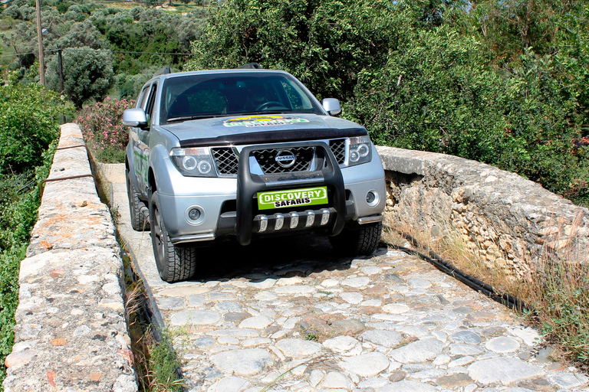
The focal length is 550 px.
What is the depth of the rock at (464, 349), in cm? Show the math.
Edges: (450, 348), (483, 350)
True size ≈ 20.7 cm
Size in pixels = √((483 − 450)² + (350 − 348)²) = 33 px
Distance = focal length × true size / size in pixels = 550 × 20.7 / 33 = 345.0 cm
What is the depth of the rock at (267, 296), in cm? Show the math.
Edges: (254, 296), (277, 295)
True size ≈ 18.9 cm
Size in pixels = √((277 − 254)² + (296 − 295)²) = 23 px
Distance = focal length × true size / size in pixels = 550 × 18.9 / 23 = 452.0 cm
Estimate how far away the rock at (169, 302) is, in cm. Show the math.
Edges: (154, 300), (184, 302)
True size ≈ 23.7 cm
Size in pixels = √((184 − 154)² + (302 − 300)²) = 30 px
Distance = focal length × true size / size in pixels = 550 × 23.7 / 30 = 434.5 cm
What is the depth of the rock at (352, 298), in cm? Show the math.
Edges: (339, 296), (362, 295)
True size ≈ 18.1 cm
Size in pixels = √((362 − 339)² + (296 − 295)²) = 23 px
Distance = focal length × true size / size in pixels = 550 × 18.1 / 23 = 432.8 cm
